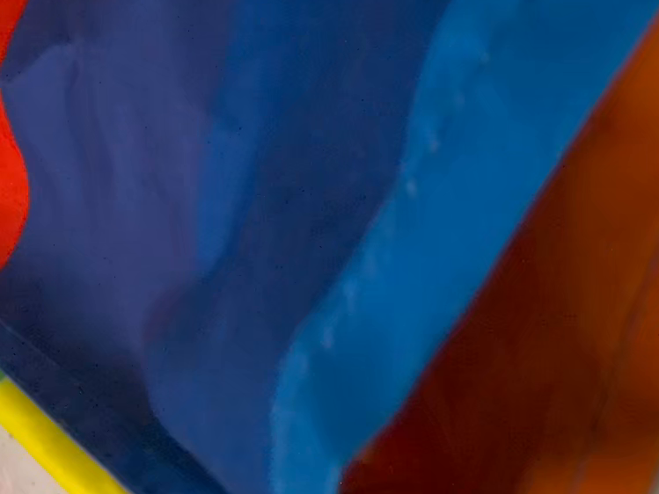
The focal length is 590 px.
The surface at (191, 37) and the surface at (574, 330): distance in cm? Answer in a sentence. Between the surface at (191, 37) and the surface at (574, 330), the distance is 7.7 cm.
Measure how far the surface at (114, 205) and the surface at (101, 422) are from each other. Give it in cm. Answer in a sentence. The straight-line distance between the surface at (114, 205) and the surface at (101, 422) is 4.4 cm.
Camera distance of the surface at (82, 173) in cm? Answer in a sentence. The z-distance from the camera to the surface at (82, 173) is 14.1 cm.
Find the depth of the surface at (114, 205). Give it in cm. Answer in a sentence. The camera depth at the surface at (114, 205) is 13.5 cm.
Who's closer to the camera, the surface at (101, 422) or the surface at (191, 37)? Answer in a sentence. Between the surface at (101, 422) and the surface at (191, 37), the one more in the foreground is the surface at (191, 37).
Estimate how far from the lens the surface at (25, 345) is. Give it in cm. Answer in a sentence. Looking through the camera, the surface at (25, 345) is about 16.0 cm away.
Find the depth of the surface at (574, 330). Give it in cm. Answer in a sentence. From the lens, the surface at (574, 330) is about 7.6 cm away.
